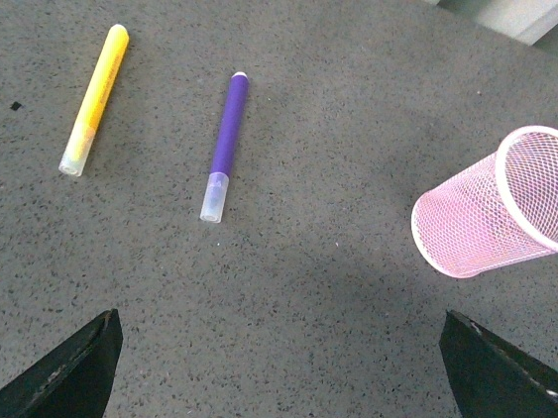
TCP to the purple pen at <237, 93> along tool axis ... 26.1 cm
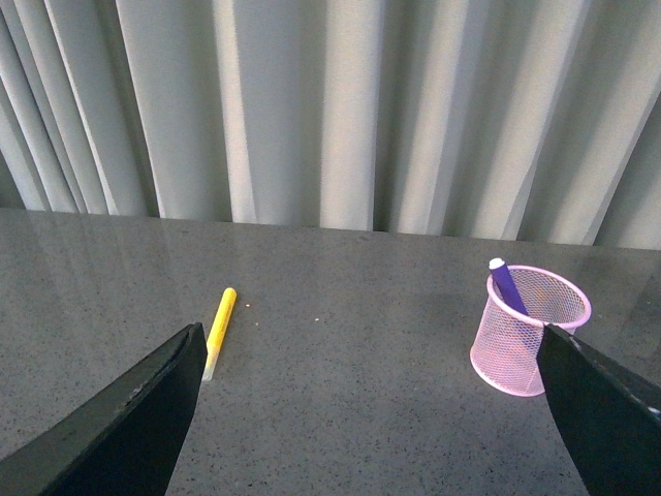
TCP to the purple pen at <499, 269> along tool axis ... 24.5 cm
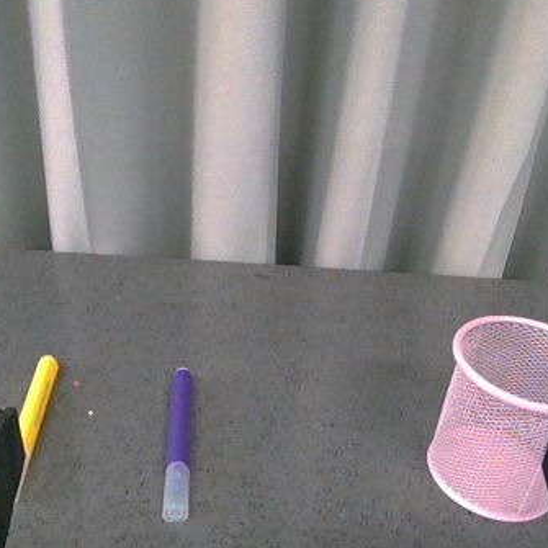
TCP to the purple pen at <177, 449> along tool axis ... 24.5 cm
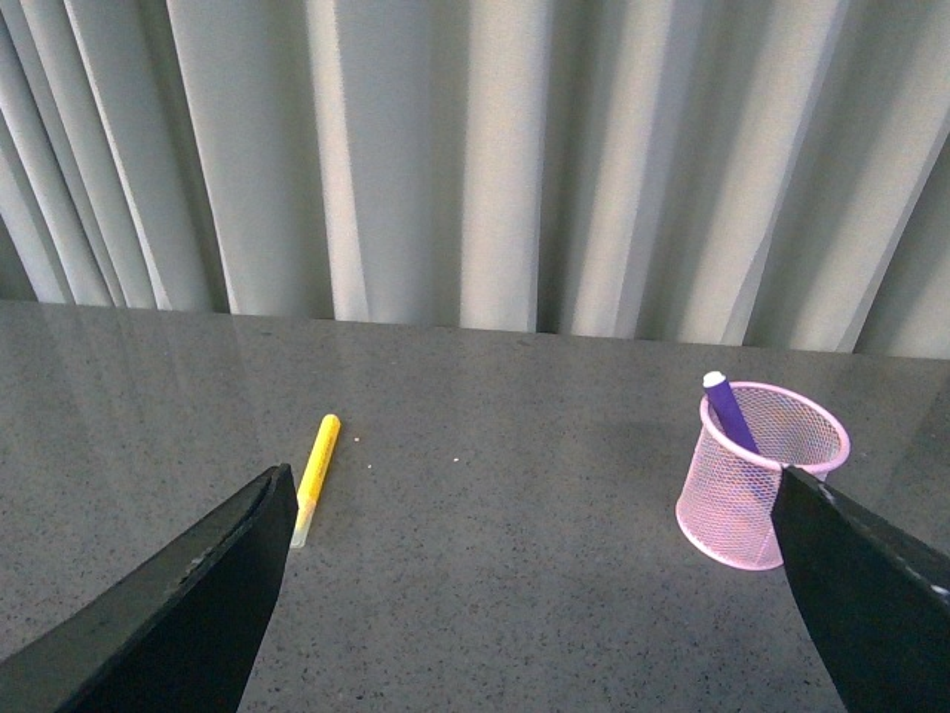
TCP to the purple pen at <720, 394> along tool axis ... 24.4 cm
